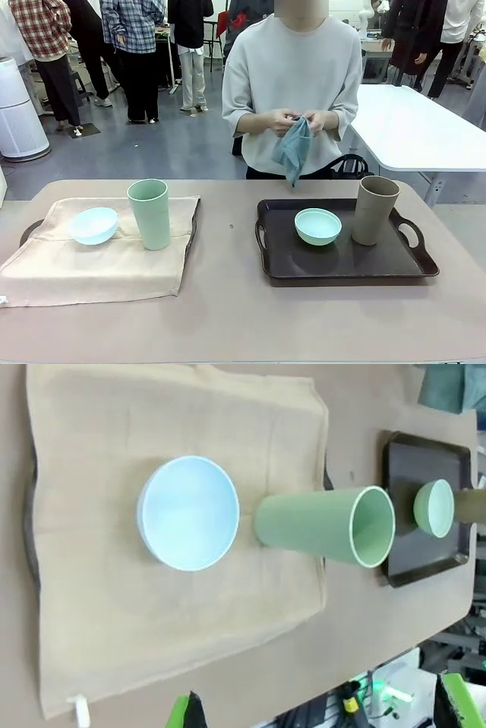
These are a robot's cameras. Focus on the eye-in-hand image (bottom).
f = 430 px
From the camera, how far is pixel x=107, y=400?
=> 41.2 cm
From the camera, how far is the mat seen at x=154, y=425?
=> 45.4 cm
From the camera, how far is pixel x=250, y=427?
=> 54.0 cm
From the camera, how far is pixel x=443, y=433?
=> 89.5 cm
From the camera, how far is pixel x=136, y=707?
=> 49.3 cm
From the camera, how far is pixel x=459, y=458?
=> 90.8 cm
